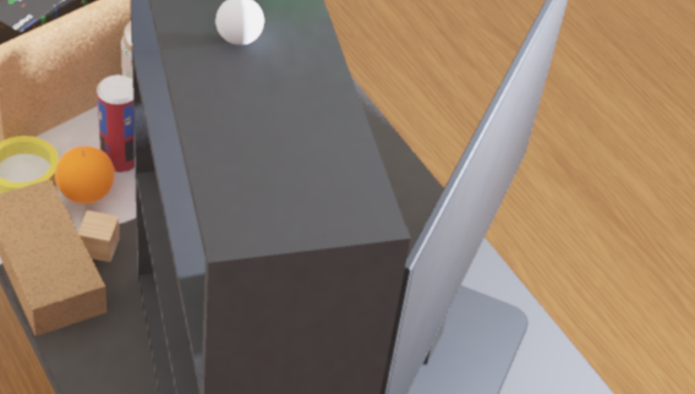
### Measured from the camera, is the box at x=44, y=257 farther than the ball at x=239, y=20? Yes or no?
yes

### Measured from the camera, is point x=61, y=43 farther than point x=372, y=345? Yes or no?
yes

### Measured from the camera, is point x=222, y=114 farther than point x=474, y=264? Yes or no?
no

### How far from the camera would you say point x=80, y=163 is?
It's 1.69 m away.

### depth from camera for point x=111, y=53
It's roughly 1.81 m from the lens.

